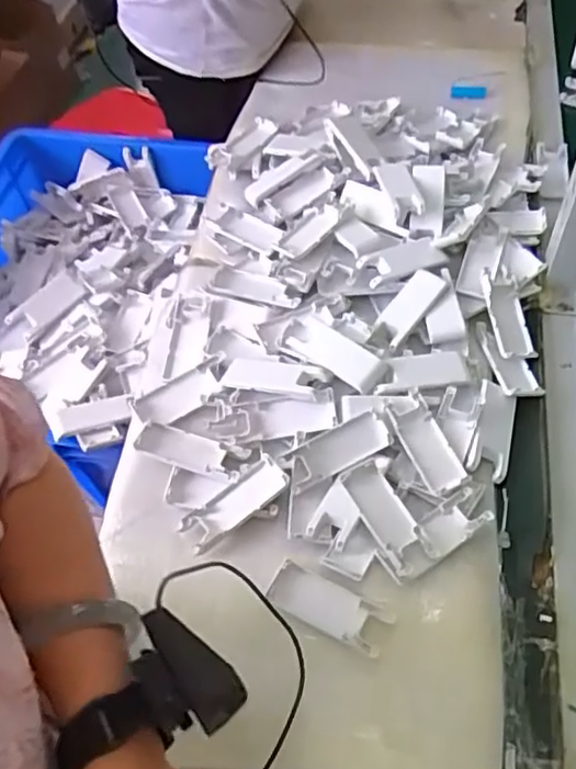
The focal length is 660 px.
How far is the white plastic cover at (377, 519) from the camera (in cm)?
57.4
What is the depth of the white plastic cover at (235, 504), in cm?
58.4
